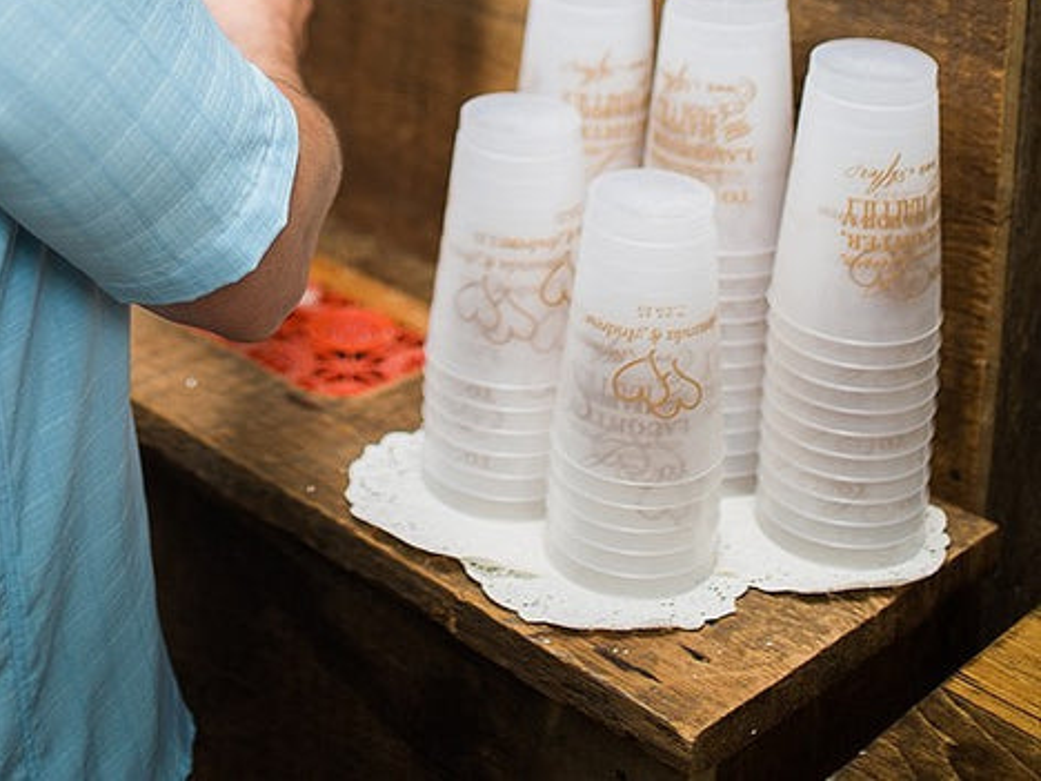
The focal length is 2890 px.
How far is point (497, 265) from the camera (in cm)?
147.5
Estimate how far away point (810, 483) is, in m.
1.475
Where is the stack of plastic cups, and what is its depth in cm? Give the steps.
Position in the image: (855, 312)
Opposite edges: (841, 566), (873, 41)
Size in the image = √((873 - 841)² + (566 - 41)²) = 526 px
Real size ≈ 26.4 cm
Distance = focal length × real size / size in the image = 2890 × 26.4 / 526 = 145.0 cm
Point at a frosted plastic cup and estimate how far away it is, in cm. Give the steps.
Position in the image: (643, 330)
Opposite edges: (639, 479), (648, 170)
Size in the image = √((648 - 639)² + (479 - 170)²) = 309 px
Real size ≈ 15.1 cm
Distance = focal length × real size / size in the image = 2890 × 15.1 / 309 = 141.2 cm
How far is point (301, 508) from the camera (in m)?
1.548
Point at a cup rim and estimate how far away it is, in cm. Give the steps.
Position in the image: (844, 339)
Opposite edges: (770, 319), (939, 343)
Size in the image = √((939 - 770)² + (343 - 319)²) = 171 px
Real size ≈ 8.7 cm
Distance = focal length × real size / size in the image = 2890 × 8.7 / 171 = 147.0 cm
